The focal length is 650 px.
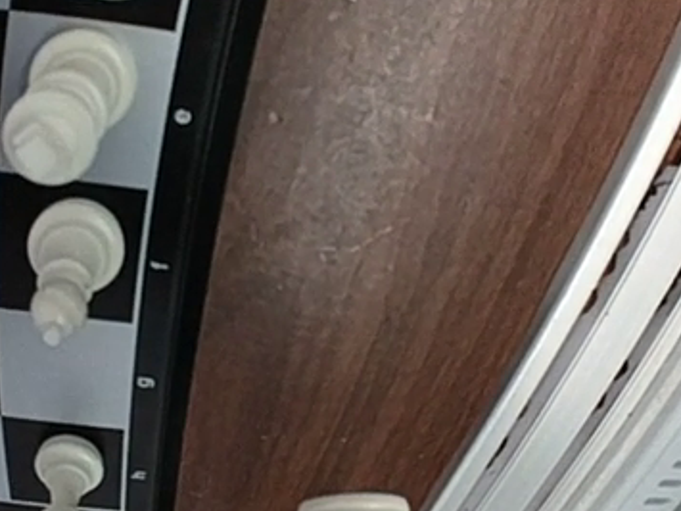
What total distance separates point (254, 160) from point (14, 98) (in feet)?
0.179

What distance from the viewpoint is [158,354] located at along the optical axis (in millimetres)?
141

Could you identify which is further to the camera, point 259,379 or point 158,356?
point 259,379

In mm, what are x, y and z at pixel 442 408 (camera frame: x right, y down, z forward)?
(31, 46, 191)

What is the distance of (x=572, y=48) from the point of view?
145 mm

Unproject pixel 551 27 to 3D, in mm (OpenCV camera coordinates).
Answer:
(50, -54, 142)

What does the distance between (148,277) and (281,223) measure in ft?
0.114

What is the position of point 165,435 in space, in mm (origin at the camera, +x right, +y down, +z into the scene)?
(-44, 44, 153)

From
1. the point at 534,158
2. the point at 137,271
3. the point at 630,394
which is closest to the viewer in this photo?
the point at 137,271

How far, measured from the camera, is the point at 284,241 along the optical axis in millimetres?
154

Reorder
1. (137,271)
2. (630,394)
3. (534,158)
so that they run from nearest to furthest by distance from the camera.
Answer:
(137,271)
(534,158)
(630,394)

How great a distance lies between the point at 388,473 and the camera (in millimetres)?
200

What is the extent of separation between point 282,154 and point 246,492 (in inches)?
4.27

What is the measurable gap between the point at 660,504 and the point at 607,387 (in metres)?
0.090

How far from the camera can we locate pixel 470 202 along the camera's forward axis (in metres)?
0.160

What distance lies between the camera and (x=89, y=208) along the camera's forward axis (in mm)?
119

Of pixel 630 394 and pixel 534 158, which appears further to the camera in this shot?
pixel 630 394

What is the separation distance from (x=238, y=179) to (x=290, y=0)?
0.135 feet

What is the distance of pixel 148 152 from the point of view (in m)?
0.120

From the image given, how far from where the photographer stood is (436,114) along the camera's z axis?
14.7cm

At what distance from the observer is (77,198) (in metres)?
0.121

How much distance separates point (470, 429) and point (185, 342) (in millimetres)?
101

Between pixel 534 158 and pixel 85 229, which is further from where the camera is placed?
pixel 534 158
